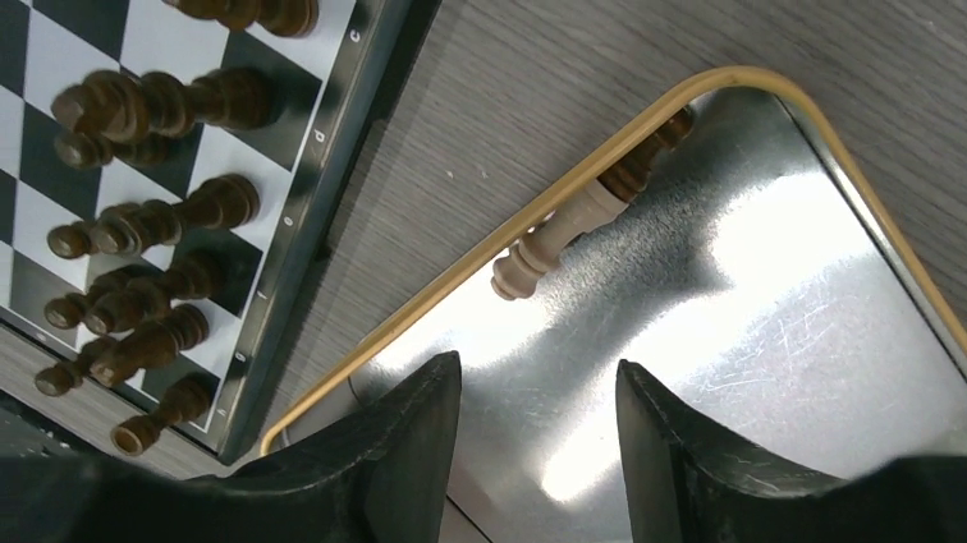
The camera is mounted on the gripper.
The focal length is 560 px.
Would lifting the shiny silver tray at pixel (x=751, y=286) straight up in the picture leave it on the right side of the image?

yes

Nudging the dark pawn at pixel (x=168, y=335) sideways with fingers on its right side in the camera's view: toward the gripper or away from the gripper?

away from the gripper

